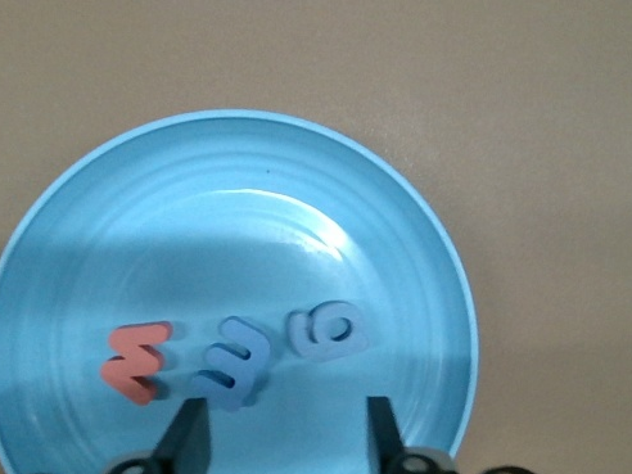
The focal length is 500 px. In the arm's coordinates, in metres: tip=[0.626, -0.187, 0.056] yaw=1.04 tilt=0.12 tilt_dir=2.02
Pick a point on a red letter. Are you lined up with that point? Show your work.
Red letter: pixel (135, 362)
Where the gripper would land: (285, 373)
Error right in the picture: about -0.063 m
Error up in the picture: about 0.007 m
Picture right, in the arm's axes = (cos(yaw), sin(yaw)) = (cos(1.04), sin(1.04)) = (0.506, 0.862)
Picture up, in the arm's axes = (-sin(yaw), cos(yaw)) = (-0.862, 0.506)
Move = error right * picture right + error up * picture up = -0.063 * (0.506, 0.862) + 0.007 * (-0.862, 0.506) = (-0.038, -0.051) m
New position = tip + move = (0.626, -0.187) + (-0.038, -0.051) = (0.588, -0.238) m
Length of the move = sqrt((-0.038)^2 + (-0.051)^2) = 0.064 m
Lined up (within 0.02 m)? 0.064 >= 0.02, so no
